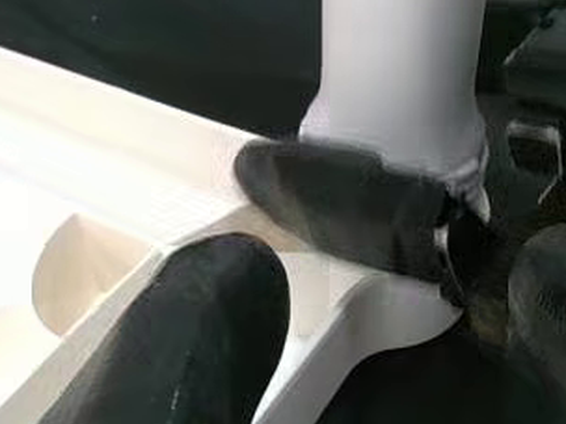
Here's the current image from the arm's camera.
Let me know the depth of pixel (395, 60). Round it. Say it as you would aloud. seventeen centimetres
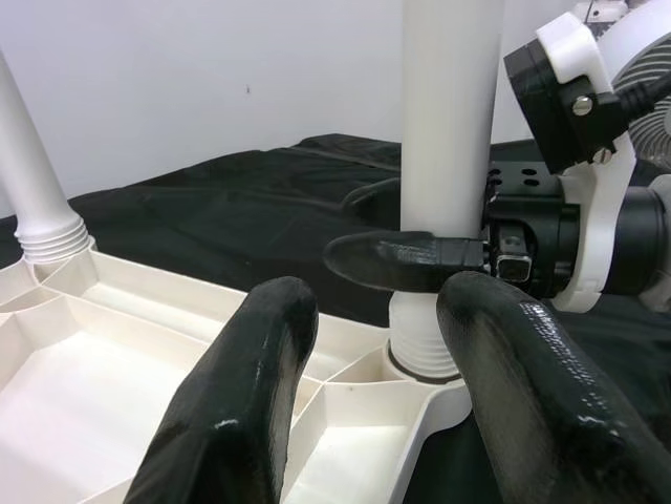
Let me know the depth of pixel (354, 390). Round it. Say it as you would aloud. twenty-three centimetres
